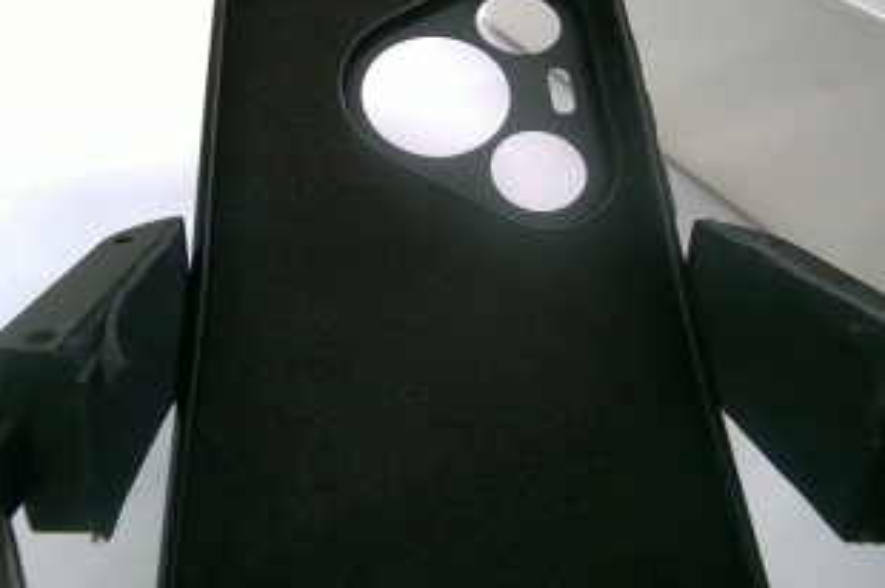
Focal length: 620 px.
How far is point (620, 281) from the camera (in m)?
0.090
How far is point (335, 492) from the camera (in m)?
0.080
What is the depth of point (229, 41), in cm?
10.8
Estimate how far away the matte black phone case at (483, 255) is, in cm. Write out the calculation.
True size ≈ 7.1 cm
Opposite edges: (194, 254), (676, 257)
Size in the image = √((676 − 194)² + (257 − 254)²) = 482 px
Distance from the camera = focal length × true size / size in the image = 620 × 7.1 / 482 = 9.1 cm
